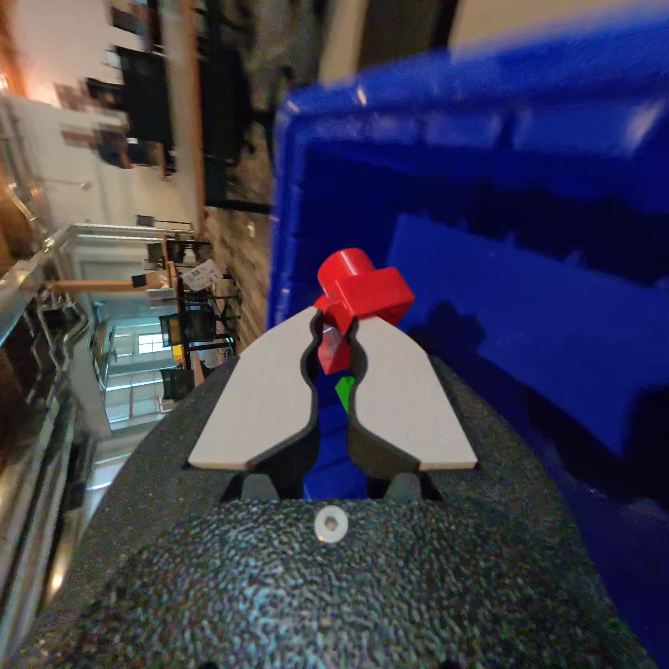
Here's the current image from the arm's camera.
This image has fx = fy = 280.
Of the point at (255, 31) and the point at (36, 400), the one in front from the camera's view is the point at (255, 31).
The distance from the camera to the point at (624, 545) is 131 mm.
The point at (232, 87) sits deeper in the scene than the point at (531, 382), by 1285 mm.
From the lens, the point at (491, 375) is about 177 mm away.
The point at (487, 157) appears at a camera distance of 96 mm.
